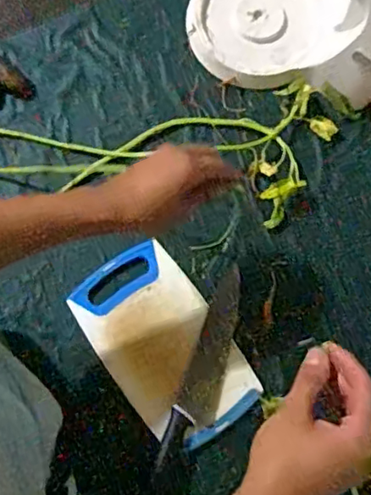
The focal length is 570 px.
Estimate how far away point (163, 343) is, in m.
0.689
